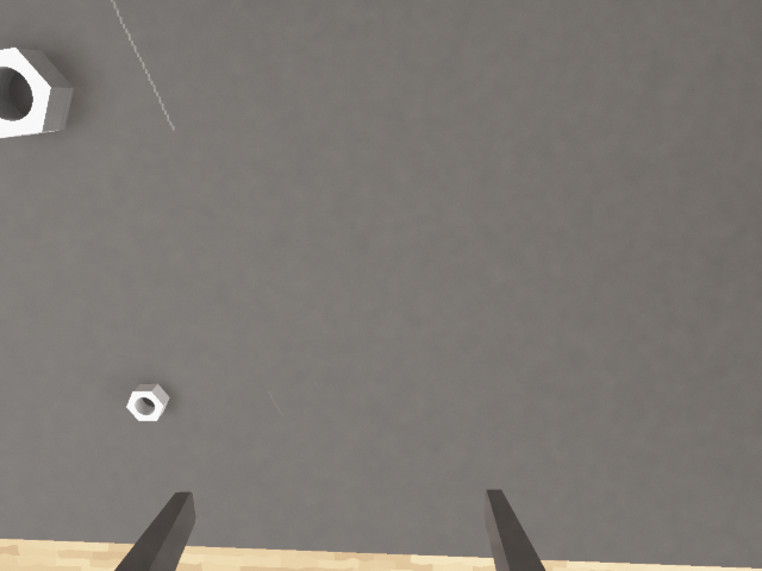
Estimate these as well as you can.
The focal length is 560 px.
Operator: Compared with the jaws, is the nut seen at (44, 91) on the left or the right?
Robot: Left
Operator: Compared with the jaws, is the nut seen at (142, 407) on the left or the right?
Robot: Left
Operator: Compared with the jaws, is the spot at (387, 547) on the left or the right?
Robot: Right
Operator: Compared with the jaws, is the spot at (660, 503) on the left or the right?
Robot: Right
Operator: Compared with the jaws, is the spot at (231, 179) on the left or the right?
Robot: Left
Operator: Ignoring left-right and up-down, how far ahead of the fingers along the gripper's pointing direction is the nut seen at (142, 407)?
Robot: 0.102 m
